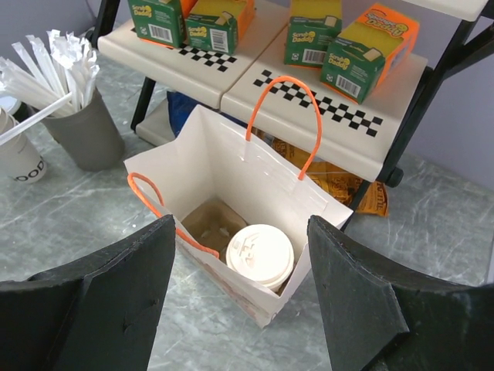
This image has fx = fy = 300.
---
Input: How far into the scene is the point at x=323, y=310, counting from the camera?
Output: 11.9cm.
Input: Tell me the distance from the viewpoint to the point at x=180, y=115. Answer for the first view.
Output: 60.9cm.
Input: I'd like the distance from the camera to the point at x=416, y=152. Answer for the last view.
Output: 66.4cm.
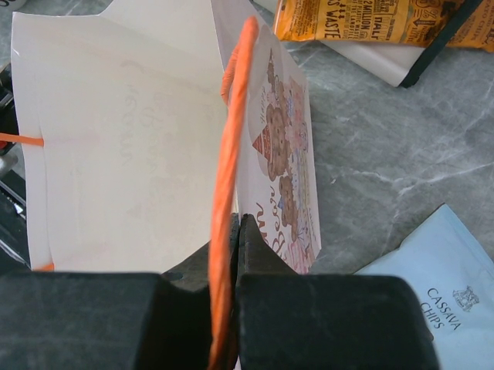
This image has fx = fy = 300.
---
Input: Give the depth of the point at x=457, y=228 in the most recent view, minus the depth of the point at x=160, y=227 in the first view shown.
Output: 23.8cm.
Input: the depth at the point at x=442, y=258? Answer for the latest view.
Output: 35.8cm.
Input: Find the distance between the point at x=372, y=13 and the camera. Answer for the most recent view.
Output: 34.1cm.
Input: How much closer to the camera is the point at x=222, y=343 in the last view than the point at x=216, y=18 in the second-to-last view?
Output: 36.6cm.
